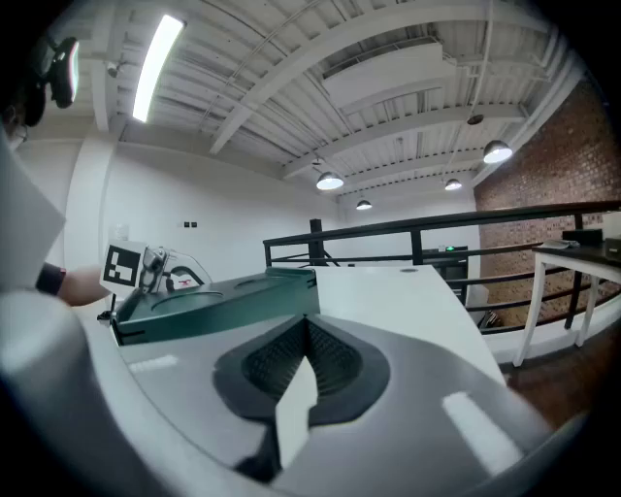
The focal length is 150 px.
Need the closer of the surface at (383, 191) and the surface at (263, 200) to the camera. surface at (263, 200)
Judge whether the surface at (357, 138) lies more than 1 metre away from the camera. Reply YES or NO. YES.
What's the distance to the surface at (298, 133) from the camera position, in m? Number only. 2.17
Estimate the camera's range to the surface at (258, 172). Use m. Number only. 2.71
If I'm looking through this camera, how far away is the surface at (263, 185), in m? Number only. 2.81
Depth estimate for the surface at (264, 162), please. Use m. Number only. 2.81
